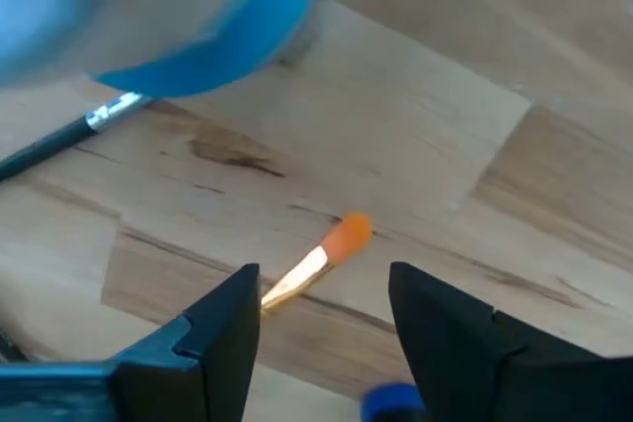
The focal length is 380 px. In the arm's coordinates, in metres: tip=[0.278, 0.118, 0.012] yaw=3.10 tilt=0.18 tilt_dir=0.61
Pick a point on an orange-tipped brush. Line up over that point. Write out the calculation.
Orange-tipped brush: at (347, 239)
Spot straight below the gripper: (336, 236)
Gap right in the picture ~ 0.004 m
Gap up in the picture ~ -0.001 m
Picture right, in the arm's axes = (cos(yaw), sin(yaw)) = (cos(3.10), sin(3.10)) = (-0.999, 0.042)
Picture up, in the arm's axes = (-sin(yaw), cos(yaw)) = (-0.042, -0.999)
Move = gap right * picture right + gap up * picture up = 0.004 * (-0.999, 0.042) + (-0.001) * (-0.042, -0.999) = (-0.004, 0.001) m
Target = tip + move = (0.278, 0.118) + (-0.004, 0.001) = (0.274, 0.119) m
Length of the move = sqrt((-0.004)**2 + 0.001**2) = 0.004 m
Lined up already (within 0.02 m)? 0.004 < 0.02, so yes
